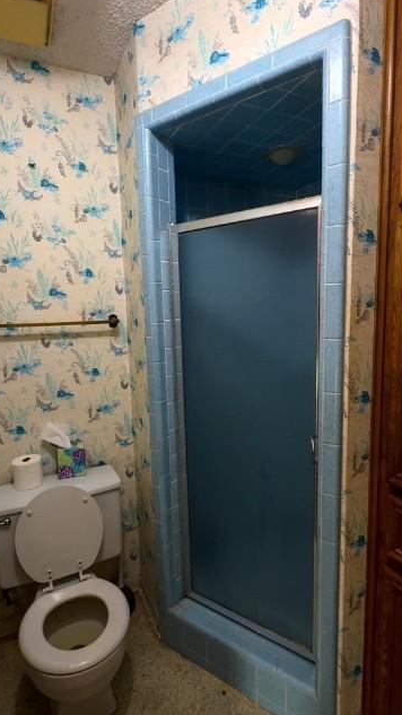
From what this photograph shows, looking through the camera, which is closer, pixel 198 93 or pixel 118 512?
pixel 198 93

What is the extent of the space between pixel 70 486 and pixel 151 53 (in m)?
1.67

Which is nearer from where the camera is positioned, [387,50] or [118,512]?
[387,50]

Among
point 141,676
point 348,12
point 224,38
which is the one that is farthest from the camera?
point 141,676

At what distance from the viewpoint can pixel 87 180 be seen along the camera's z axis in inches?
68.4

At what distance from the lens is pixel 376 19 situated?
1.04 meters

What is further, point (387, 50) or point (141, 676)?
point (141, 676)

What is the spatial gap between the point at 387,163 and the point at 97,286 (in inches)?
48.9

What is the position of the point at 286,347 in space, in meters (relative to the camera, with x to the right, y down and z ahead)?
(0.29, -0.03, 1.35)

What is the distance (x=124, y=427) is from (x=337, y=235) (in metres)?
1.31

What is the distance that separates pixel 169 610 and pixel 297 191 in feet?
7.84

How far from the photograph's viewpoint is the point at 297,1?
1.08 m

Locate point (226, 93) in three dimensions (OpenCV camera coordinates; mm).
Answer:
(78, -820, 1229)

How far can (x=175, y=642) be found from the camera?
1655mm

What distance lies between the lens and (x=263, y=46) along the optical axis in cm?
115

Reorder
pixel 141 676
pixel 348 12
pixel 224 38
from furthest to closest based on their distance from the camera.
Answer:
1. pixel 141 676
2. pixel 224 38
3. pixel 348 12

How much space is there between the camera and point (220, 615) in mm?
1641

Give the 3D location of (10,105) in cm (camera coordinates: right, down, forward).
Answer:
(-76, -101, 157)

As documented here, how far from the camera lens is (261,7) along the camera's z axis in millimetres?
1149

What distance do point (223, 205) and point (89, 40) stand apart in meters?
0.99

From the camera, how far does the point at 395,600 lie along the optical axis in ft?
3.87

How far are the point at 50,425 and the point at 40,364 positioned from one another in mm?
278

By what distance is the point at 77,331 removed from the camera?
1784mm
